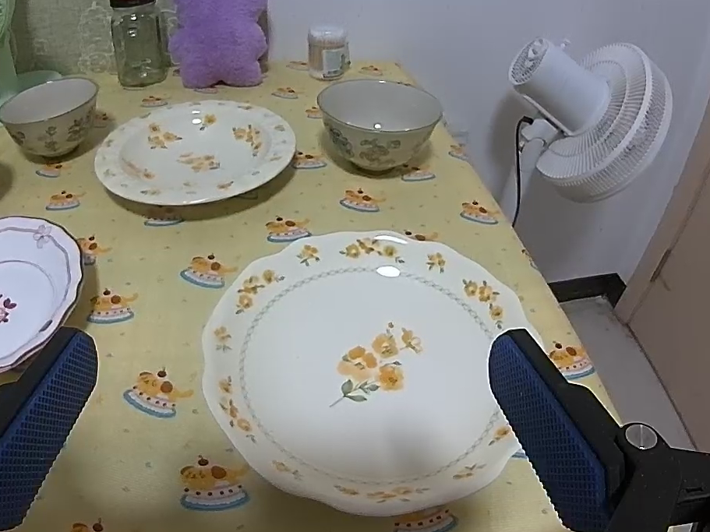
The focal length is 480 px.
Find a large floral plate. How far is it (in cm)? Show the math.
Position in the image: (188, 153)
Endpoints: (98, 176), (291, 129)
Size in pixels = √((291 − 98)² + (176 − 129)²) = 199 px
Real size ≈ 20.4 cm
Depth = focal length × real size ÷ size in pixels = 480 × 20.4 ÷ 199 = 49.2 cm
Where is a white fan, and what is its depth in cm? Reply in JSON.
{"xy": [605, 110], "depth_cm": 63.1}
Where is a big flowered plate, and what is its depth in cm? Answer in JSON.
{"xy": [349, 346], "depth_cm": 31.3}
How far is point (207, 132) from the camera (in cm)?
54.5
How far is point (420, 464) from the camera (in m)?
0.23
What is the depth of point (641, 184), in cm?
101.6
